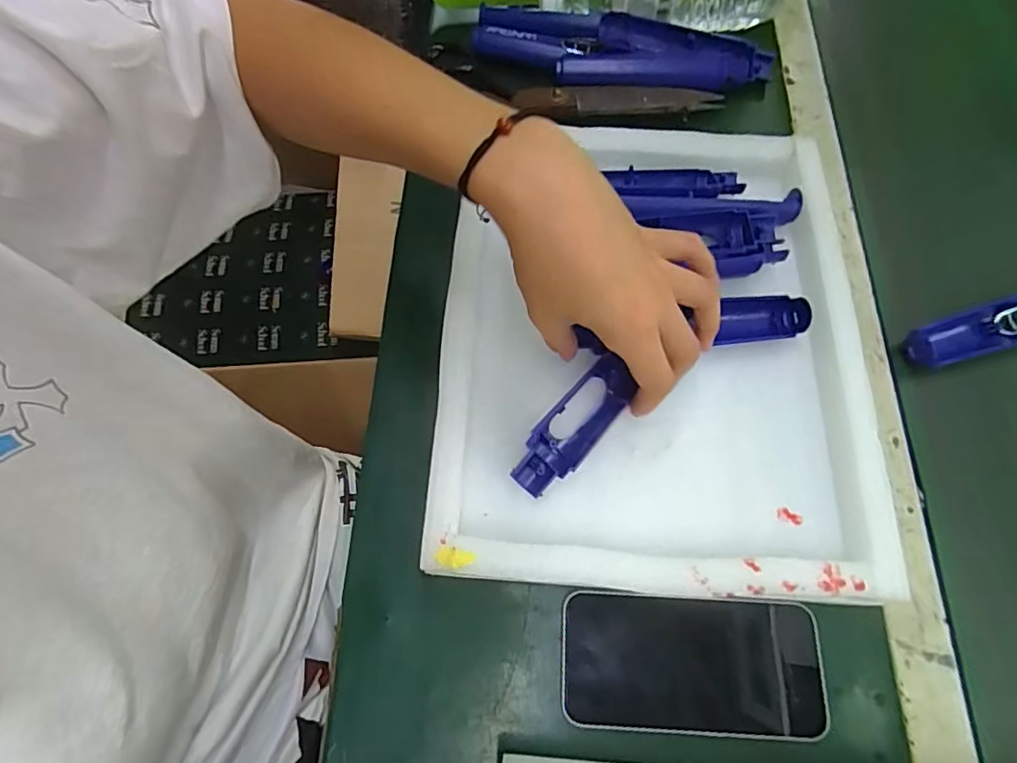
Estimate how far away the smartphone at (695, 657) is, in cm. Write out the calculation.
Edges: (563, 658), (821, 674)
Actual span parallel to the image plane ~ 16.0 cm
Span in pixels = sqrt((821 - 563)**2 + (674 - 658)**2) = 258 px
Focal length ~ 540 px
Distance = focal length * actual span / span in pixels = 540 * 16.0 / 258 = 33.5 cm
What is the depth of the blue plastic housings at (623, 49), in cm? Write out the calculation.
Edges: (471, 42), (774, 59)
Actual span parallel to the image plane ~ 27.7 cm
Span in pixels = sqrt((774 - 471)**2 + (59 - 42)**2) = 303 px
Distance = focal length * actual span / span in pixels = 540 * 27.7 / 303 = 49.4 cm
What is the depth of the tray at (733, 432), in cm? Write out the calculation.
Edges: (422, 530), (900, 530)
Actual span parallel to the image plane ~ 34.2 cm
Span in pixels = 900 - 422 = 478 px
Distance = focal length * actual span / span in pixels = 540 * 34.2 / 478 = 38.6 cm
